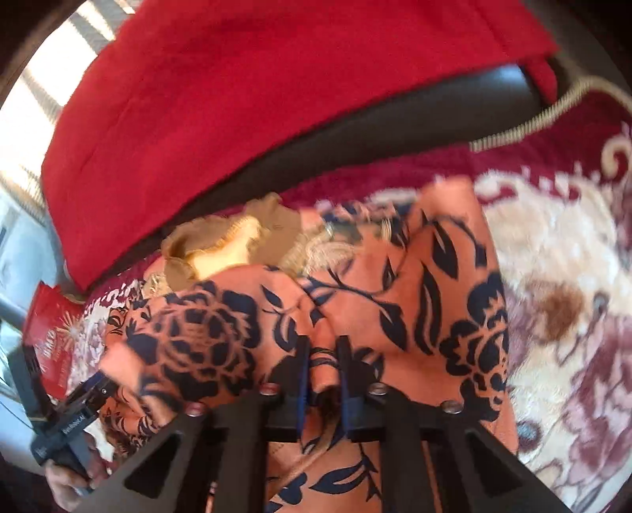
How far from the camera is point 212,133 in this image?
0.867ft

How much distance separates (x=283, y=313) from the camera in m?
0.130

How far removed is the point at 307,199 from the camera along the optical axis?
8.79 inches

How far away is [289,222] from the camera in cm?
18.5

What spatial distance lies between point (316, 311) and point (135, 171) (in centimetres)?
42.8

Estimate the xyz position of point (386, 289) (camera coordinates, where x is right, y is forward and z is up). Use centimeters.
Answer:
(3.6, 12.5, -0.7)

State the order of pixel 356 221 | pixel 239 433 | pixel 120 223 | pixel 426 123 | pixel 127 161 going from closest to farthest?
pixel 239 433, pixel 356 221, pixel 426 123, pixel 127 161, pixel 120 223

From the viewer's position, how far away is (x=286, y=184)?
283 millimetres

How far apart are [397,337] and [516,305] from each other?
0.276ft

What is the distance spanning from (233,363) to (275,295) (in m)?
0.044

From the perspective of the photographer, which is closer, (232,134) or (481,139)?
(481,139)

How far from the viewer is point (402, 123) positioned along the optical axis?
0.225m

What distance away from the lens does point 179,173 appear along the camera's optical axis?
30.1 cm

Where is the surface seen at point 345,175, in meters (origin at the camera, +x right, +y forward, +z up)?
(0.025, 0.224, 0.100)

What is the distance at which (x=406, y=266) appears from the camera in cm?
12.3

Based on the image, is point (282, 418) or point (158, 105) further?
point (158, 105)

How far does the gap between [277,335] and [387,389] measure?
0.220 ft

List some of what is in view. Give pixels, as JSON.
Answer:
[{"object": "red packet", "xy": [51, 339]}]
